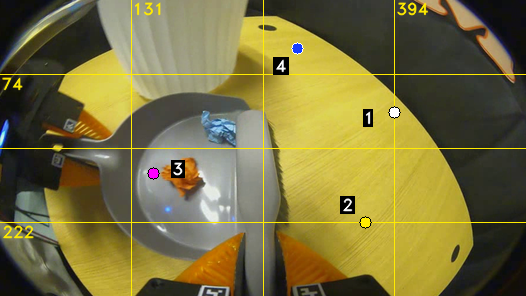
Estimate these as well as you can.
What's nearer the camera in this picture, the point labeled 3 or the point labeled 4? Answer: the point labeled 3
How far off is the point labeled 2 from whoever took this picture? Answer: 172 millimetres
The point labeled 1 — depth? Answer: 275 millimetres
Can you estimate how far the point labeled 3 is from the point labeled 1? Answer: 376 millimetres
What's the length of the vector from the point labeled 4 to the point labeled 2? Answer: 372 millimetres
